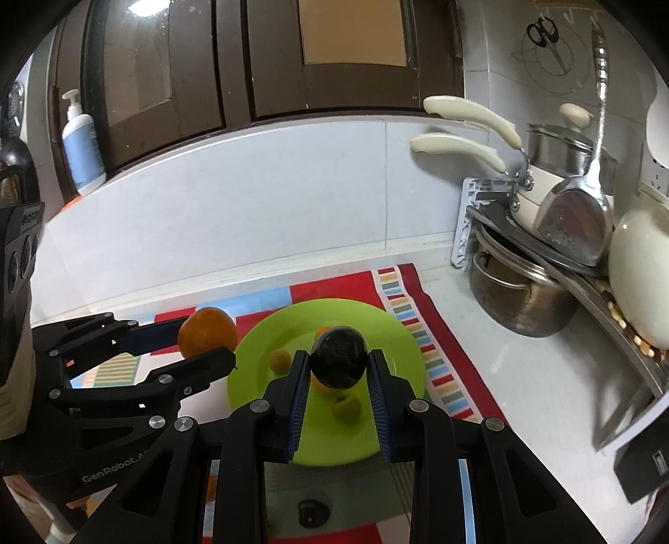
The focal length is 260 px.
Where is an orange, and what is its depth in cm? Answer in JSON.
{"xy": [210, 329], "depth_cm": 13.9}
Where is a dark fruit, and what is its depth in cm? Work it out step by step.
Pixel: (338, 359)
Endpoints: (329, 387), (350, 327)
Size in the image = √((350 - 329)² + (387 - 327)²) = 64 px
Real size ≈ 2.9 cm
Depth = focal length · real size / size in the image = 260 · 2.9 / 64 = 11.8 cm
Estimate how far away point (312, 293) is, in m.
0.372
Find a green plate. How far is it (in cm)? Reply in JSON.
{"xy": [328, 442], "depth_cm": 20.5}
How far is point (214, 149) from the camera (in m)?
0.256
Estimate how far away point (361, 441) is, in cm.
20.3
